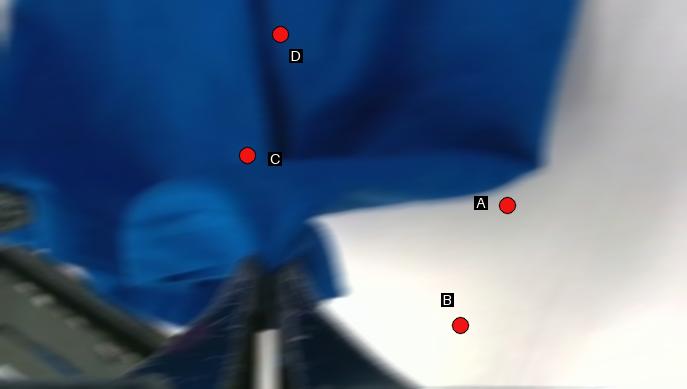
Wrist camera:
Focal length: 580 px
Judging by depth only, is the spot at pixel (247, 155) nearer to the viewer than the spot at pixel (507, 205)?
No
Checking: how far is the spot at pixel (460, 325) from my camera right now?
Around 22.3 cm
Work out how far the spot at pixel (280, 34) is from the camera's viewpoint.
Around 19.9 cm
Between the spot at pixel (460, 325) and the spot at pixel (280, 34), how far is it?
Around 12.5 cm
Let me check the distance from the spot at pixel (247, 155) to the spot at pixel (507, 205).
Around 9.6 cm
